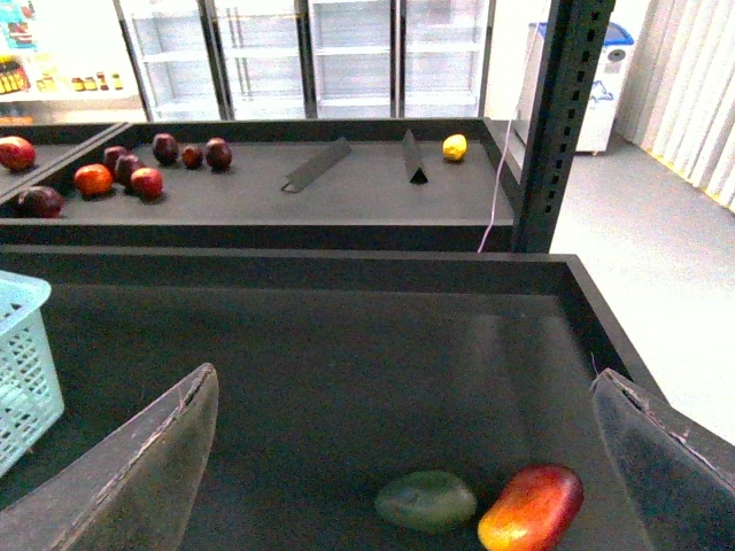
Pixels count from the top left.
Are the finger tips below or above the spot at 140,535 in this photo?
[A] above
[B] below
[A] above
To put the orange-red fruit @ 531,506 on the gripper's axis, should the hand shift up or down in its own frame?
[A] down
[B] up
[A] down
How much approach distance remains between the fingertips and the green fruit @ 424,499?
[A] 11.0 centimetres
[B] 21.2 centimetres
[B] 21.2 centimetres
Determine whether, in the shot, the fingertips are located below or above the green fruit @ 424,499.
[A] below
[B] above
[B] above
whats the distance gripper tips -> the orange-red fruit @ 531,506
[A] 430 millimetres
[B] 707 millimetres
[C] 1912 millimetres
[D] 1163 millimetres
[A] 430 millimetres
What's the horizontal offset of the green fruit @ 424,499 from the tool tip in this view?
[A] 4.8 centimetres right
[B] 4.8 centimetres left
[A] 4.8 centimetres right
